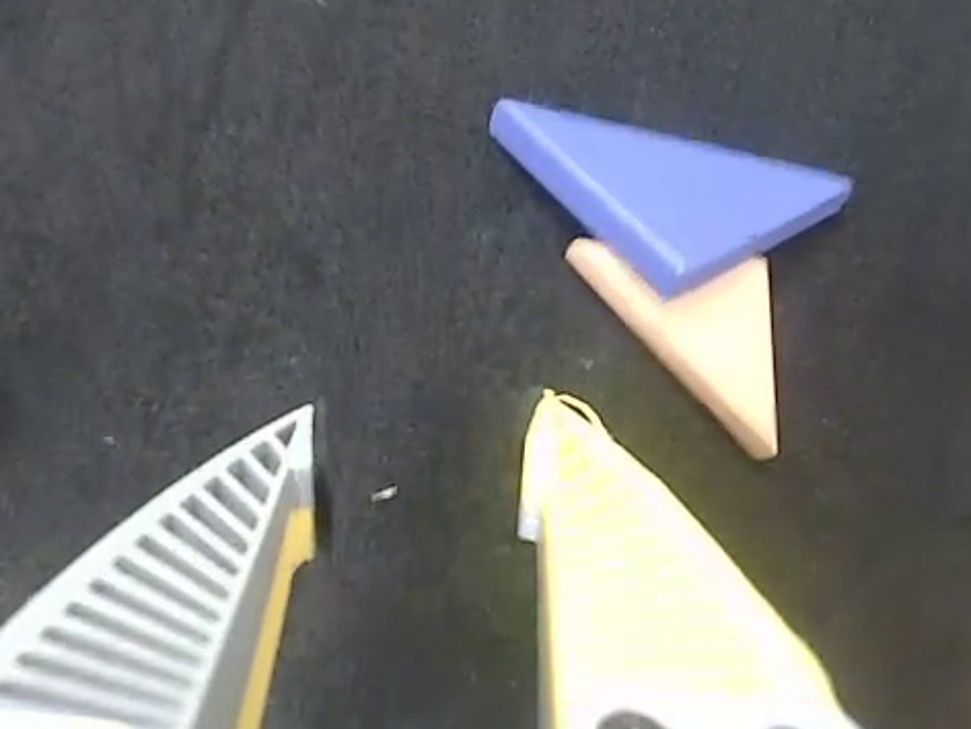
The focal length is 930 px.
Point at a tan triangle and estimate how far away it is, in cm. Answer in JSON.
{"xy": [704, 346], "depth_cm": 16.3}
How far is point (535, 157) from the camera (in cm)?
17.1
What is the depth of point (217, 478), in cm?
11.3
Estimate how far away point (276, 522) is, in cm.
11.0
